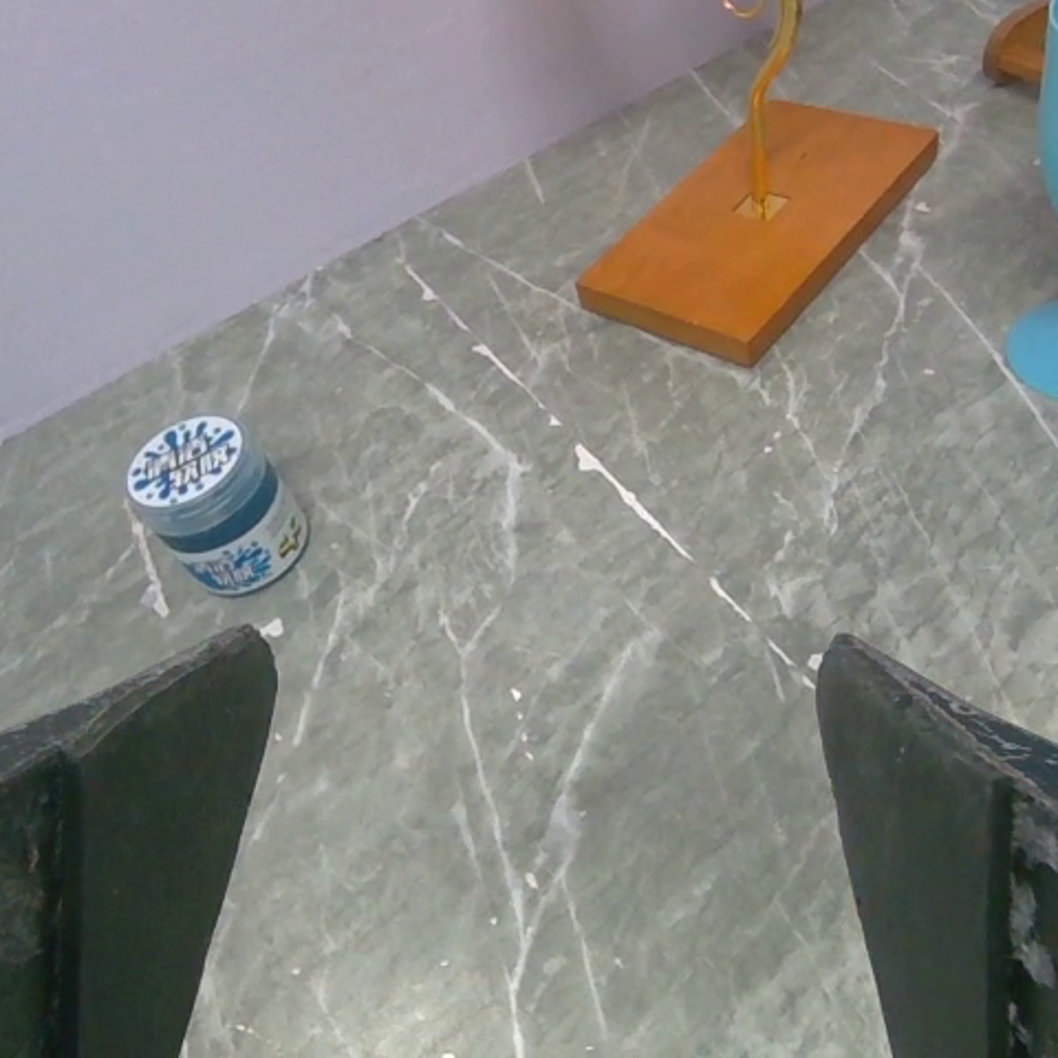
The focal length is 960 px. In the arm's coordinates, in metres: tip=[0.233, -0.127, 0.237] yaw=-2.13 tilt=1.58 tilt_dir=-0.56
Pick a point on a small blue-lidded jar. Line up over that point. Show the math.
Small blue-lidded jar: at (217, 505)
Where the gripper would land: (699, 1009)
Gap right in the picture: about -0.203 m
Gap up in the picture: about 0.208 m
Picture right, in the arm's axes = (cos(yaw), sin(yaw)) = (cos(-2.13), sin(-2.13)) = (-0.531, -0.848)
Picture up, in the arm's axes = (-sin(yaw), cos(yaw)) = (0.848, -0.531)
Move = gap right * picture right + gap up * picture up = -0.203 * (-0.531, -0.848) + 0.208 * (0.848, -0.531) = (0.284, 0.062) m
Goal = tip + move = (0.233, -0.127) + (0.284, 0.062) = (0.517, -0.065) m
Length of the move = sqrt(0.284^2 + 0.062^2) = 0.291 m
Lined up before moving (within 0.02 m)? 0.291 >= 0.02, so no
